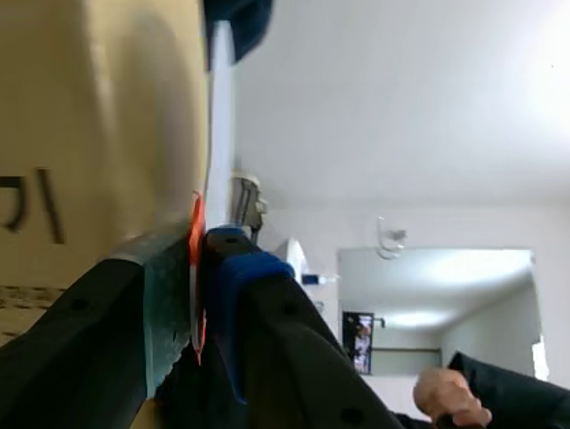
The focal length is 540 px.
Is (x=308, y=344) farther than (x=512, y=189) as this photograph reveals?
No

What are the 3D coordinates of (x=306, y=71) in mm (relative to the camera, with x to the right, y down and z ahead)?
(61, -424, 1612)

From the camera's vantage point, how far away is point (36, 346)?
0.239 feet

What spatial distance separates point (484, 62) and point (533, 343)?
4.437 feet

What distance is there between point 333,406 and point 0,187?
10.6 cm

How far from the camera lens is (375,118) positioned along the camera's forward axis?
6.001 feet

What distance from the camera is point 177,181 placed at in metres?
0.175

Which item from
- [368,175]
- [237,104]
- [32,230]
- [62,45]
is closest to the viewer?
[62,45]

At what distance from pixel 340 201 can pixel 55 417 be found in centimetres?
243.2

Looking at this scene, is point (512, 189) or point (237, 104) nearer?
point (237, 104)

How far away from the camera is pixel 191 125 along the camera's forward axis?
186 millimetres

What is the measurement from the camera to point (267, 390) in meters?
0.085

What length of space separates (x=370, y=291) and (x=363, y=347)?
278 mm

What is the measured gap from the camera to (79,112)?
12.2 centimetres

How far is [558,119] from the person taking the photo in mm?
1753

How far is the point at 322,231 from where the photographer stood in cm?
254.9

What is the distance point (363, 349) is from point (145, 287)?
2613mm

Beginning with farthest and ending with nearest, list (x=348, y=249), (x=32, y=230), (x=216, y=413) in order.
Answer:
1. (x=348, y=249)
2. (x=216, y=413)
3. (x=32, y=230)

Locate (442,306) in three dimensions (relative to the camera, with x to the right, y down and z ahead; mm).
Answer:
(801, 472, 2766)

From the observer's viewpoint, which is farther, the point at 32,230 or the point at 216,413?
the point at 216,413

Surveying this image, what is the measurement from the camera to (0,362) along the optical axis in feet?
0.226

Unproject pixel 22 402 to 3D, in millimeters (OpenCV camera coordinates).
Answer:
(-33, 23, 63)

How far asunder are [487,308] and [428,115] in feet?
4.213
